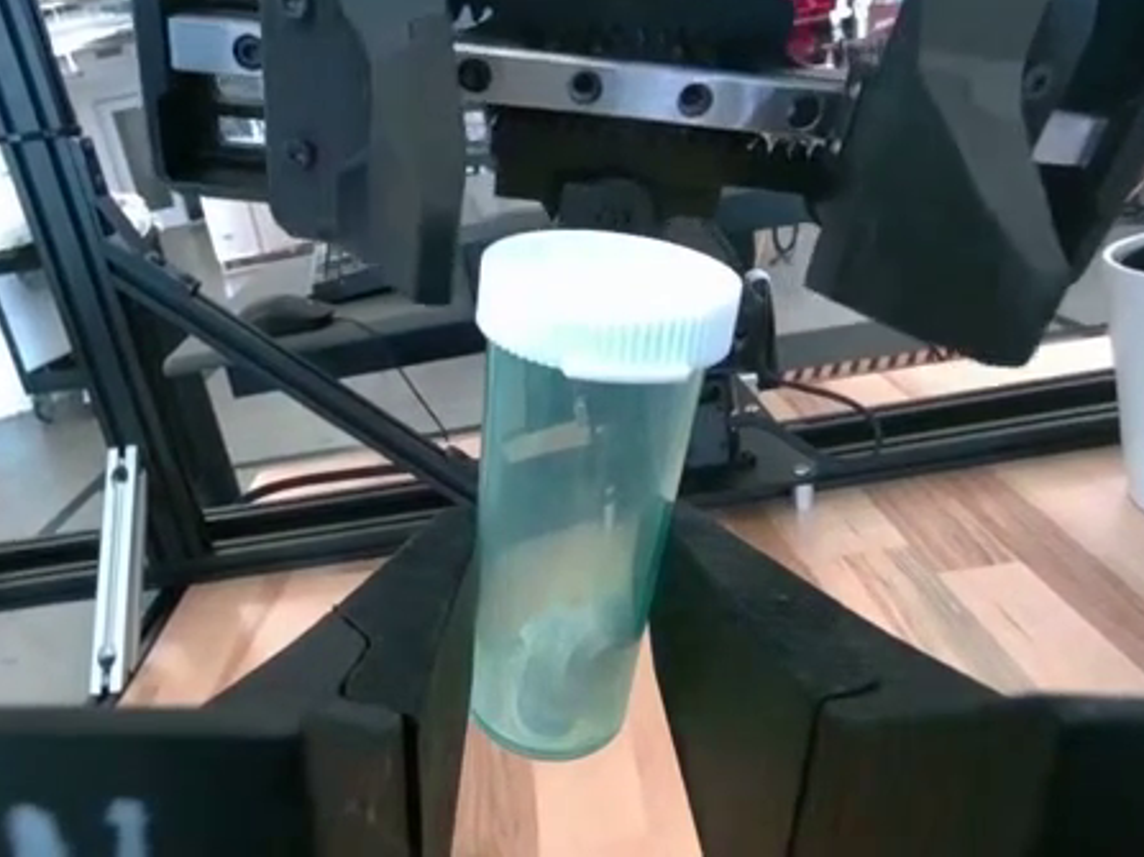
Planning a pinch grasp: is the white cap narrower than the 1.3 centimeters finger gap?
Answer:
Nope.
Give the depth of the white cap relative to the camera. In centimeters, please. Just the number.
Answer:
8.0
